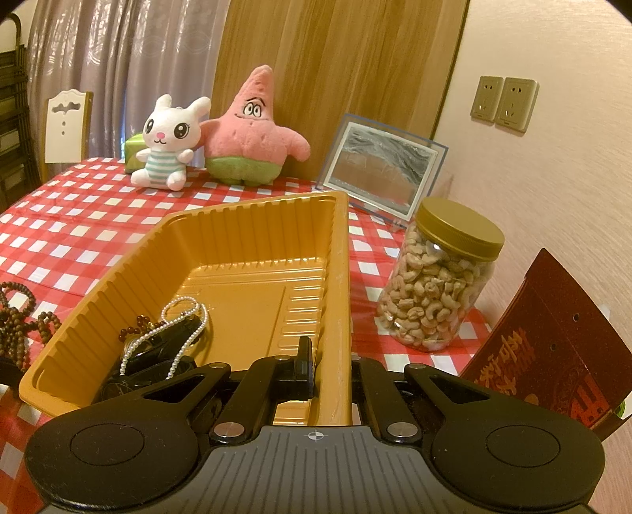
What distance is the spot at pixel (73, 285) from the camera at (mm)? About 252 mm.
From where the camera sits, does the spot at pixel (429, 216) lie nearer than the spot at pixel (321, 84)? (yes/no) Yes.
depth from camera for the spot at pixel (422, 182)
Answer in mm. About 483 mm.
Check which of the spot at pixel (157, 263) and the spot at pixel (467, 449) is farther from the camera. The spot at pixel (157, 263).
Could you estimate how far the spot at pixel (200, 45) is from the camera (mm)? About 1042 mm.
